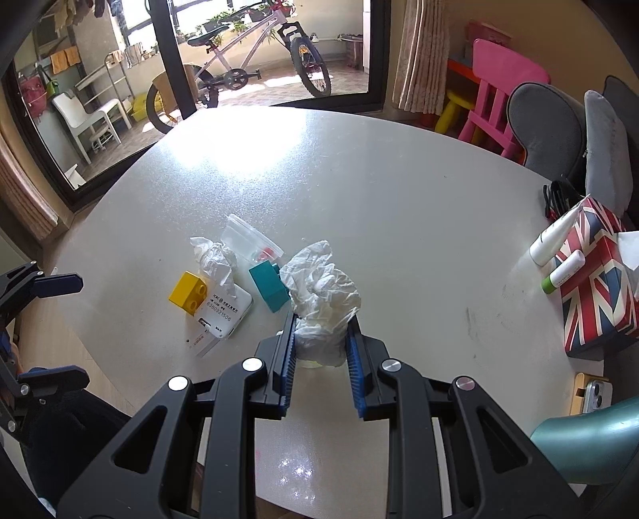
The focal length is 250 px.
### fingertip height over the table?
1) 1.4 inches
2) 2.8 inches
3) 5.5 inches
2

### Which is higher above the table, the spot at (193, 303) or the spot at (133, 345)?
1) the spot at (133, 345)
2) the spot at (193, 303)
2

